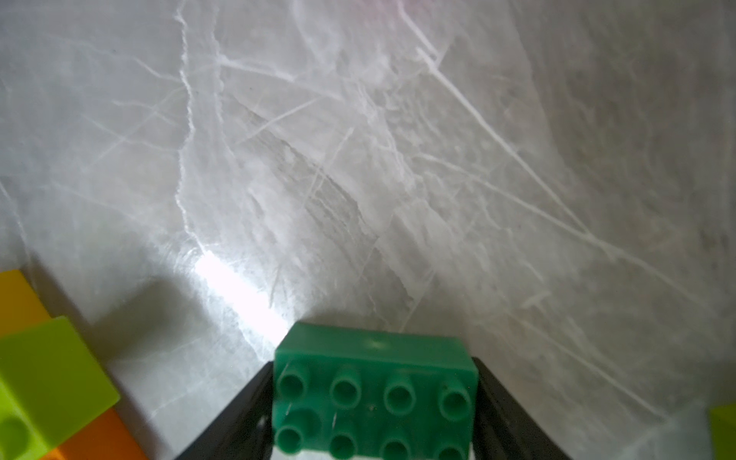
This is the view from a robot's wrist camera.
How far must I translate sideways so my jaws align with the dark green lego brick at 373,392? Right 2 millimeters
